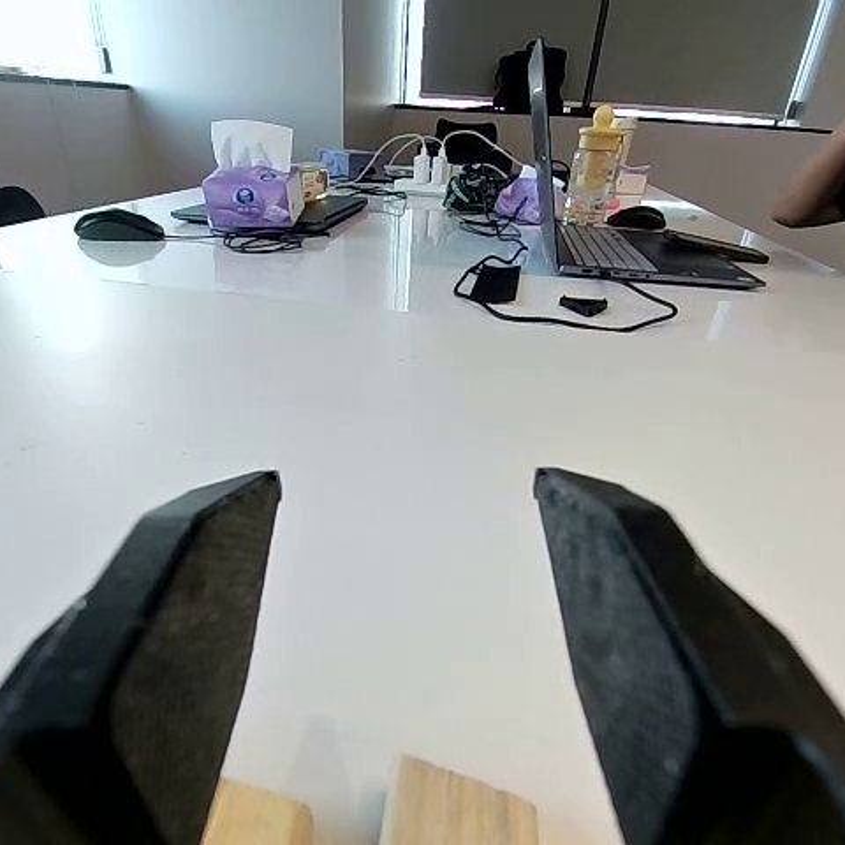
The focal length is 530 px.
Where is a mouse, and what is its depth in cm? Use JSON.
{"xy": [113, 224], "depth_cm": 66.7}
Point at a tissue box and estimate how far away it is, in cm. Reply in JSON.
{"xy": [247, 198], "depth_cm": 70.4}
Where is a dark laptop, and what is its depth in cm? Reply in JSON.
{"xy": [580, 250], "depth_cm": 71.7}
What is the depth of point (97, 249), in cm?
62.9
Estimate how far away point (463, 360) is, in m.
0.407
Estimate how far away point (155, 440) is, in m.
0.286
